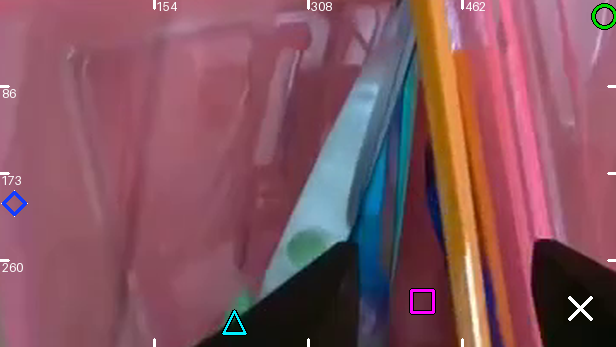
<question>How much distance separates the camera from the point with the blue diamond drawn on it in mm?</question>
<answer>180</answer>
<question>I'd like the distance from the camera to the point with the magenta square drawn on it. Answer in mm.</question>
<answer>159</answer>
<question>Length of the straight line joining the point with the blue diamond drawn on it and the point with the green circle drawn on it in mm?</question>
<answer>183</answer>
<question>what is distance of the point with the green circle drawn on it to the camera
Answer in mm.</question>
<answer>149</answer>
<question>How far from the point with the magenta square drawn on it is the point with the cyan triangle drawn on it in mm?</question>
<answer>98</answer>
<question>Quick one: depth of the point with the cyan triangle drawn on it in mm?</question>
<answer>74</answer>
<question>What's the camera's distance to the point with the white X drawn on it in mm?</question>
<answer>76</answer>
